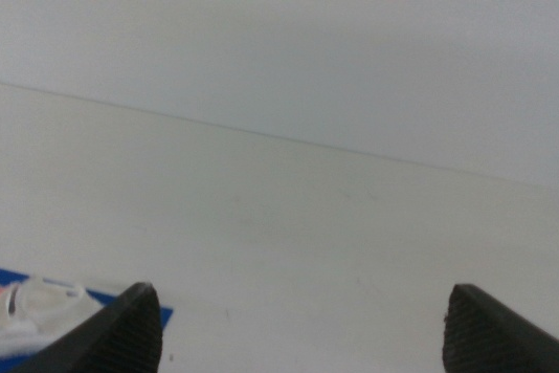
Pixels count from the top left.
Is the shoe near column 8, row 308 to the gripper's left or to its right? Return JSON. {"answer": "left"}
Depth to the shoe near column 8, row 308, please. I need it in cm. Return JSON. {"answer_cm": 35.8}
